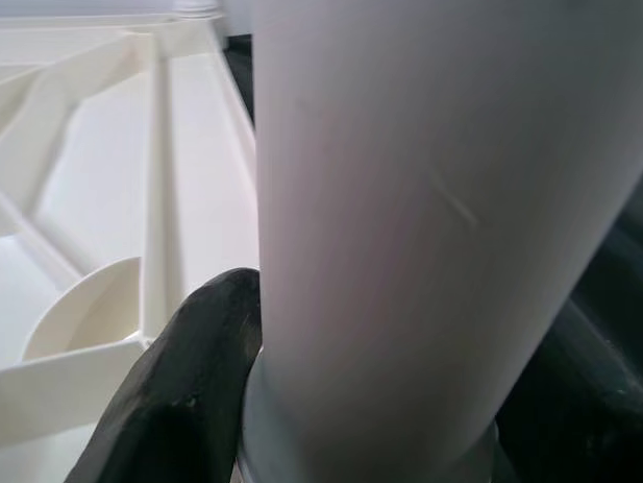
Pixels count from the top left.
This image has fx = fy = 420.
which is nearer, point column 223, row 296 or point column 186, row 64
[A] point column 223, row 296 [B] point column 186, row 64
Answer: A
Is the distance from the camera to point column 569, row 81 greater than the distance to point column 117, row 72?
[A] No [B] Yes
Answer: A
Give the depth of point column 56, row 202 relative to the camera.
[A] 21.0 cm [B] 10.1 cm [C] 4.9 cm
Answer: A
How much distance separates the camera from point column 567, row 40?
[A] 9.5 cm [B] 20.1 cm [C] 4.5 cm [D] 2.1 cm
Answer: C
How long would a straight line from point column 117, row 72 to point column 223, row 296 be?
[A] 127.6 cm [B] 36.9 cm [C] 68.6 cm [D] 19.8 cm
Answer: B
